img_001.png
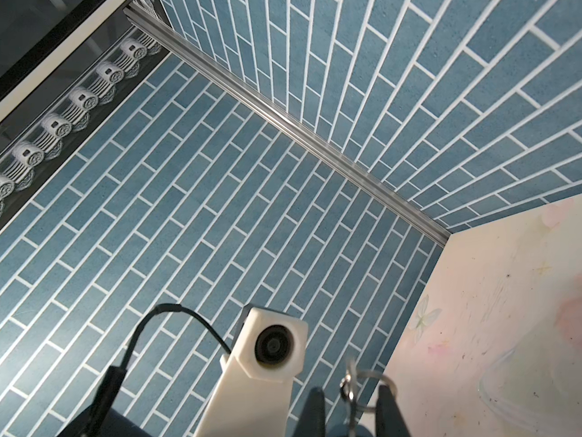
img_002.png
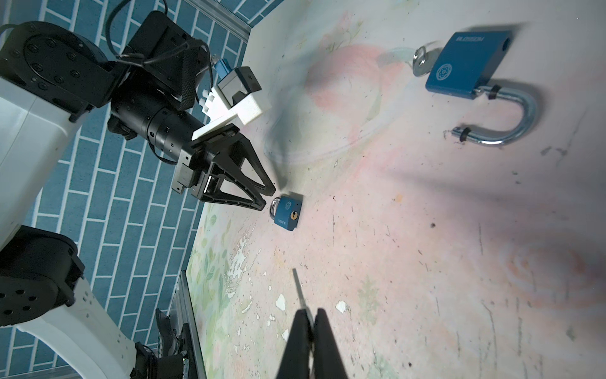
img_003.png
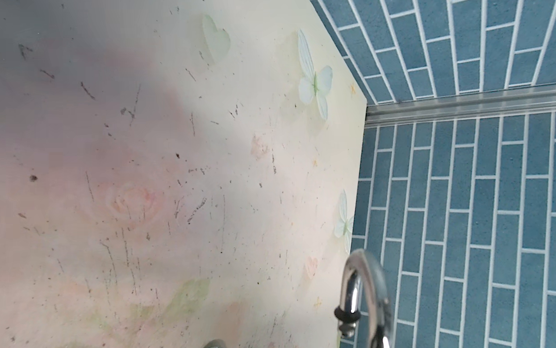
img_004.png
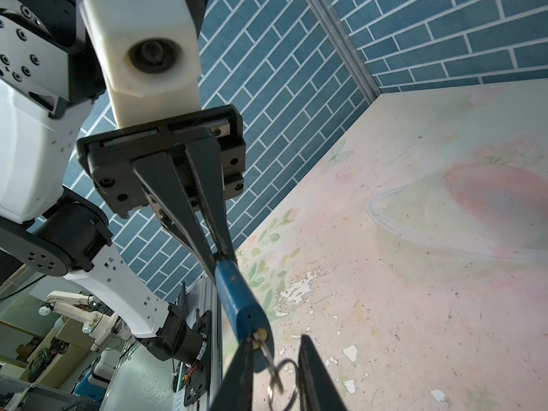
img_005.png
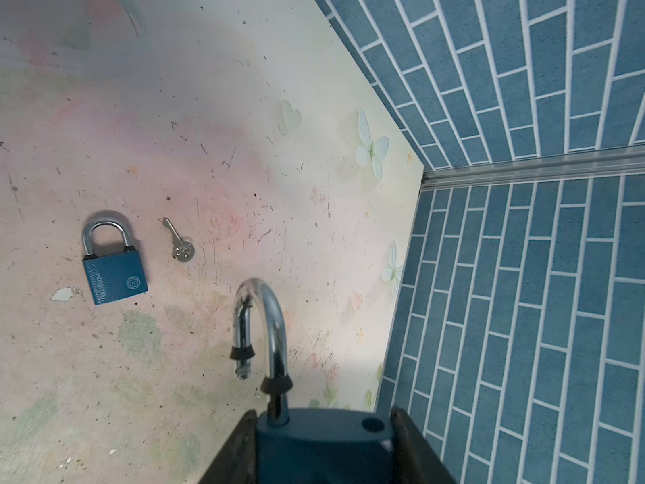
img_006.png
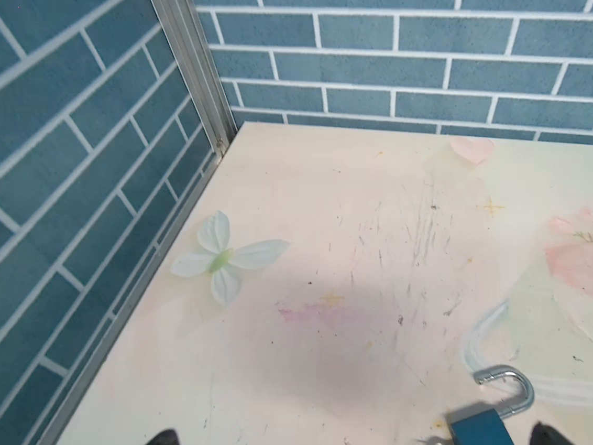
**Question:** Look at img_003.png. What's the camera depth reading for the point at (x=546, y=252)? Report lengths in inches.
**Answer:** approx. 17.1in

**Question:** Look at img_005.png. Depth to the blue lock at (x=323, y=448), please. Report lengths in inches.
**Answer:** approx. 2.8in

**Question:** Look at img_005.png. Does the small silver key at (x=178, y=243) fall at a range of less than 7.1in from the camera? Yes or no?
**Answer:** no

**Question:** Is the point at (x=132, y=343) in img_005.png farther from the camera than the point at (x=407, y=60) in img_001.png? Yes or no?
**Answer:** no

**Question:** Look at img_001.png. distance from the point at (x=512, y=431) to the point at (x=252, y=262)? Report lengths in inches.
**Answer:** approx. 22.3in

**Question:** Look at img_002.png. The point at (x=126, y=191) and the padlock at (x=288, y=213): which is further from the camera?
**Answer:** the point at (x=126, y=191)

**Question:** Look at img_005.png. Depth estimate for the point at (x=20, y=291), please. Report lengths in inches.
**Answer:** approx. 7.4in

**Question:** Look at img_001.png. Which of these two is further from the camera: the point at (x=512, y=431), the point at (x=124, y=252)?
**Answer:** the point at (x=124, y=252)

